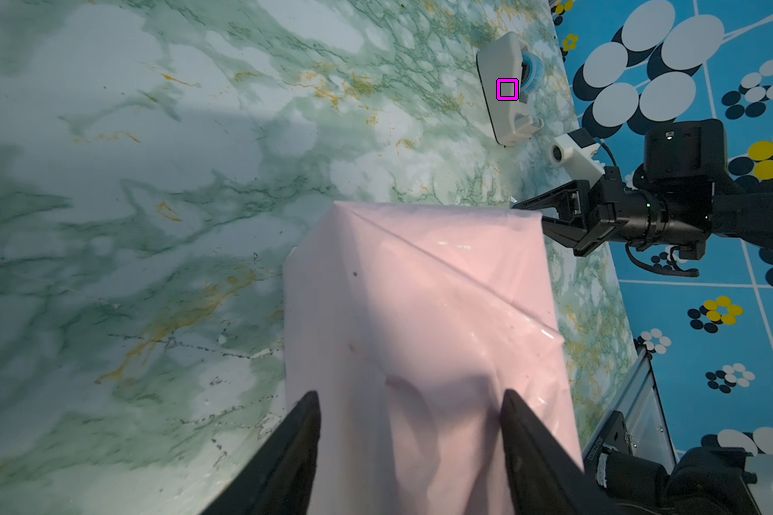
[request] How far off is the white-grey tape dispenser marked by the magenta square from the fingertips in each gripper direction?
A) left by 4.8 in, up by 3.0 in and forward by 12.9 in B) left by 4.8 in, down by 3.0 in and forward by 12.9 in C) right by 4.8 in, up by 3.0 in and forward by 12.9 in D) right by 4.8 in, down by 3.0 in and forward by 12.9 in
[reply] C)
